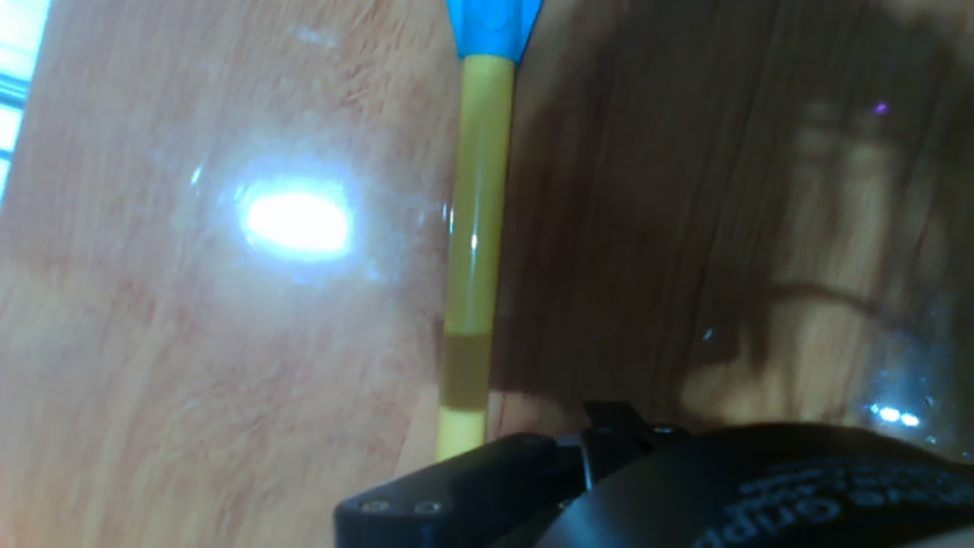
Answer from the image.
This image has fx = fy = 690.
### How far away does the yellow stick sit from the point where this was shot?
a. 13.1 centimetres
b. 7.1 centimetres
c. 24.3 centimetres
c

